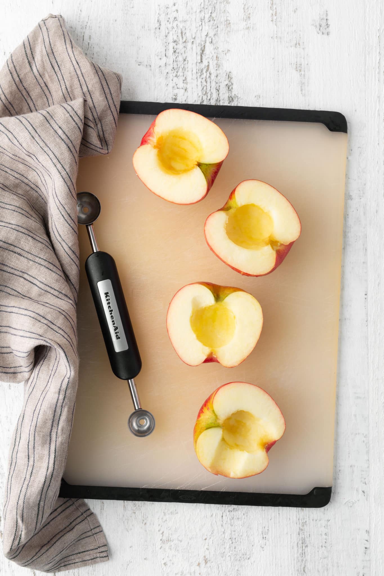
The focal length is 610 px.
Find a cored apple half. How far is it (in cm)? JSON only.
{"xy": [180, 155], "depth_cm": 53.5}
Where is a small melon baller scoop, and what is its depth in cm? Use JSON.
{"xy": [113, 314], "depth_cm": 52.4}
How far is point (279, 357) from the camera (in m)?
0.553
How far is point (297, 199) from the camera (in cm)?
55.6
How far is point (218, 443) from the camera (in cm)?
51.0
